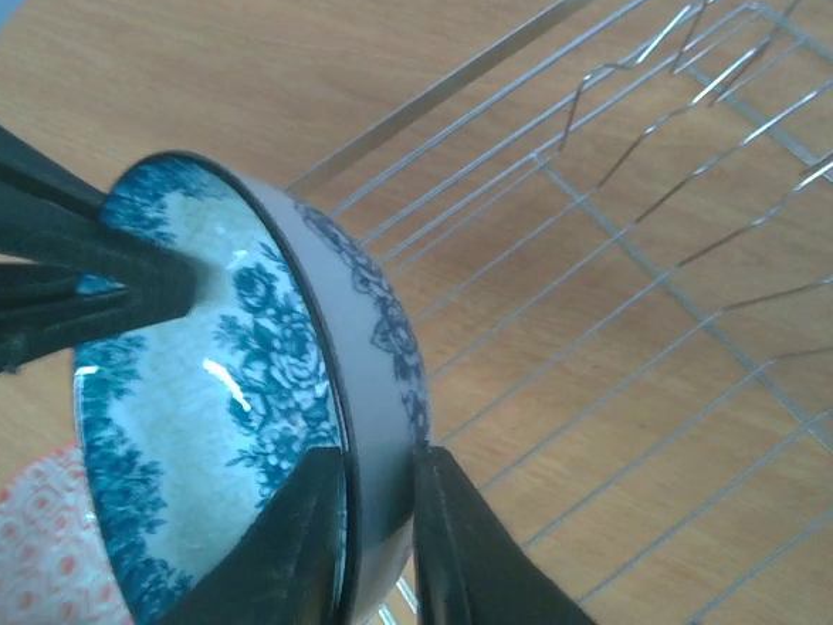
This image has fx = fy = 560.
(1) Direction check: does moving the dish rack at [603, 249] to the bowl at [291, 358] mean going left or right in the image?
Solution: left
(2) Up or down: where is the bowl at [291, 358] in the image relative to the dish rack at [603, 249]?
Solution: down
(3) Measured from the camera, is the dish rack at [603, 249] closer or farther than the bowl at [291, 358]?
Solution: farther
